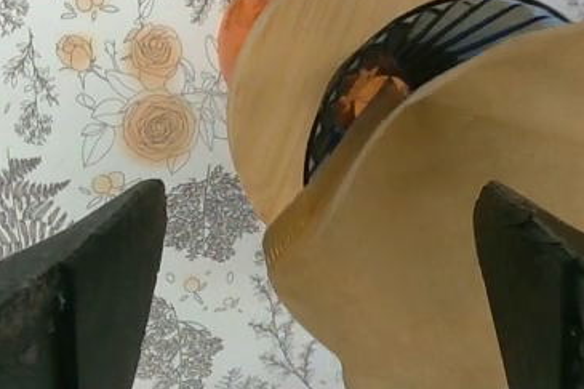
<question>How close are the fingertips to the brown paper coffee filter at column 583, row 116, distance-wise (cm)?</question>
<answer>7.7</answer>
